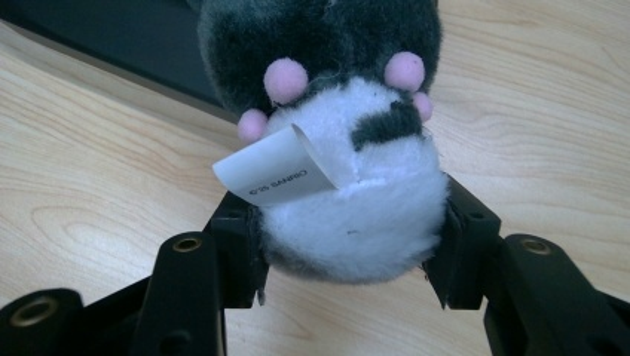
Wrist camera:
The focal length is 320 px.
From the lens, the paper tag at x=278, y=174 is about 3 inches away.
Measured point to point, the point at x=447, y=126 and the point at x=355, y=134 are 6 inches apart.
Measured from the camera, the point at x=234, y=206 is 3 inches away.
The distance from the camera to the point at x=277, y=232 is 3 inches.
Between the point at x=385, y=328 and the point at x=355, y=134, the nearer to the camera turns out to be the point at x=355, y=134.
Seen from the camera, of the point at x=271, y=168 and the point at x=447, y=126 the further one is the point at x=447, y=126.
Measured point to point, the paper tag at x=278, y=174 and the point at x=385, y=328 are 6 inches apart.
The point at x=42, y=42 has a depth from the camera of 8 inches.
